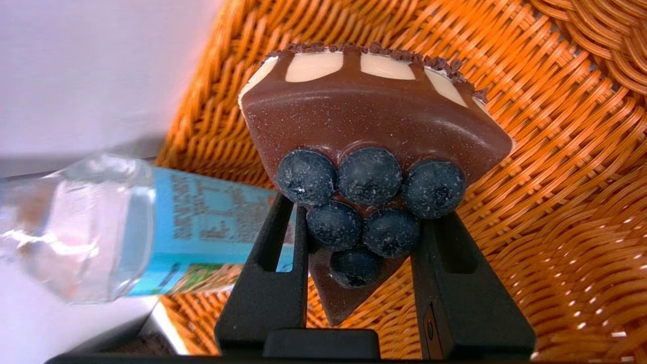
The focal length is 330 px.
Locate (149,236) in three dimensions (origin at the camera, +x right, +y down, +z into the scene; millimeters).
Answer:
(-77, 23, 142)

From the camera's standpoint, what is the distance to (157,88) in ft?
0.564

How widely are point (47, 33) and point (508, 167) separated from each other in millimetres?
206

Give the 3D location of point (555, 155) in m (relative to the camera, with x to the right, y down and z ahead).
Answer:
(0.107, -0.013, 0.151)

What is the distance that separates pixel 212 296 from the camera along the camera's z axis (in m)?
0.233

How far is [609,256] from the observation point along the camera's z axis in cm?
12.1

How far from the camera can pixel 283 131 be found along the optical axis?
7.9 cm

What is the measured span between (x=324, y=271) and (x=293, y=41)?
11.5 centimetres

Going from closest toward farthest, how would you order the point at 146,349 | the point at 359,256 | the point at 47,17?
the point at 359,256 < the point at 47,17 < the point at 146,349

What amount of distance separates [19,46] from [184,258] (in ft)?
0.336

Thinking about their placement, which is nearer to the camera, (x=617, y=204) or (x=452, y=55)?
(x=617, y=204)

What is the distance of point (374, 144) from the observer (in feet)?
0.257

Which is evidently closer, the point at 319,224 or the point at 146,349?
the point at 319,224

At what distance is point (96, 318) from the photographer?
1.140 feet

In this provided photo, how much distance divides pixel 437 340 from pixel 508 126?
126mm

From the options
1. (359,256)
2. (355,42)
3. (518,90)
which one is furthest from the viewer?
(355,42)

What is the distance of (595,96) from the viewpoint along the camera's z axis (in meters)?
0.139

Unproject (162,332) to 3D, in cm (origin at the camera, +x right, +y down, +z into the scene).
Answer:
(-21.8, 19.8, 43.3)

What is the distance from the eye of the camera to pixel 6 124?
139mm

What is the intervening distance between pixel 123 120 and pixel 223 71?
0.205 ft

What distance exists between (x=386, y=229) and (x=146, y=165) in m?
0.132

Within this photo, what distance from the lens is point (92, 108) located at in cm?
15.8

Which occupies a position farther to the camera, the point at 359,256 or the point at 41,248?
the point at 41,248
